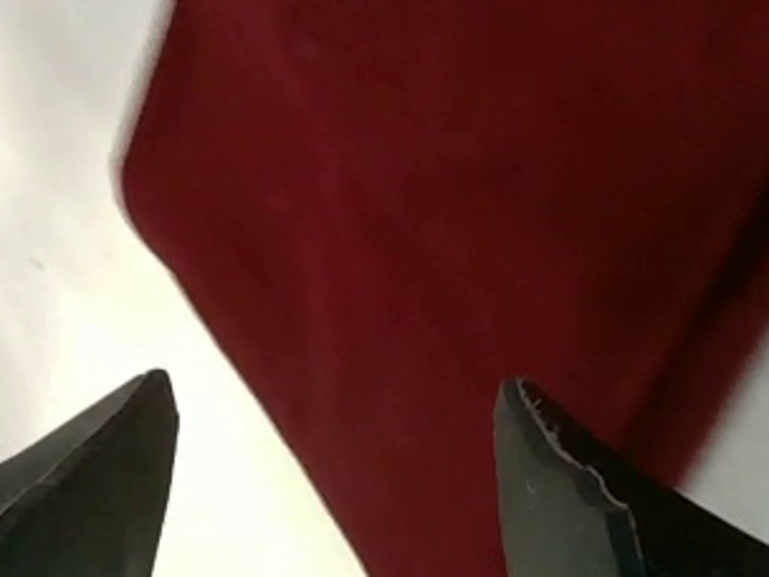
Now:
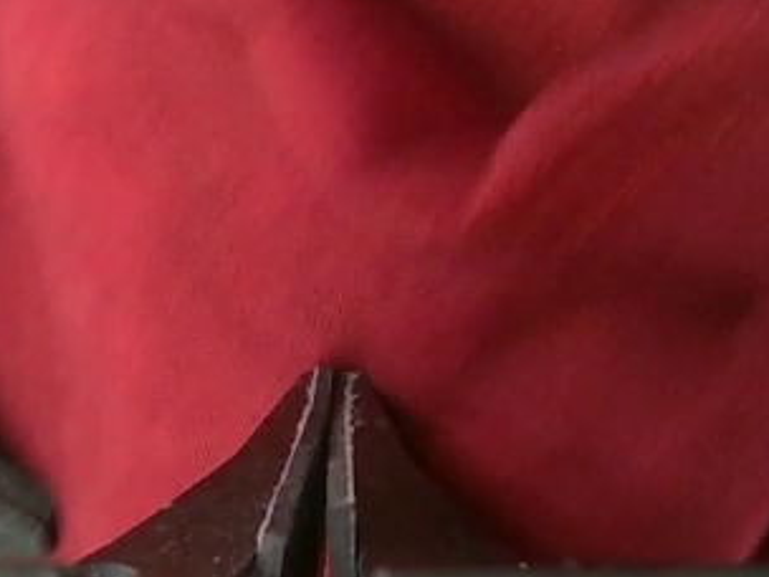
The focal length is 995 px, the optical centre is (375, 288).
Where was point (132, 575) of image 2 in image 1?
on the gripper
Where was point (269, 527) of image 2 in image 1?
on the gripper
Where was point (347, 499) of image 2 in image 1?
on the gripper
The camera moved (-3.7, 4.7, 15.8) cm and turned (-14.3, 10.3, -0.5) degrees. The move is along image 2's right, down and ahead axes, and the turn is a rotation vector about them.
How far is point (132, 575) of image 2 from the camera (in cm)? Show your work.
In image 1: it moves with the camera, so can't triangulate
Depth ~ 7.4 cm
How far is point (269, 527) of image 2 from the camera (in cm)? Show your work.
In image 1: it moves with the camera, so can't triangulate
Depth ~ 8.7 cm
